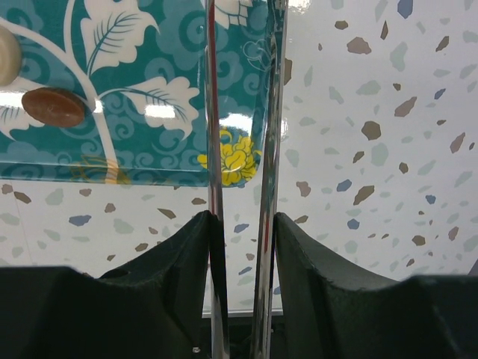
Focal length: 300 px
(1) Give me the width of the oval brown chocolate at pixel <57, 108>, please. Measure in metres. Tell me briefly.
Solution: Probably around 0.025 m.
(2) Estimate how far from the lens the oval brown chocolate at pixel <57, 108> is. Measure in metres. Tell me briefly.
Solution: About 0.196 m from the camera.
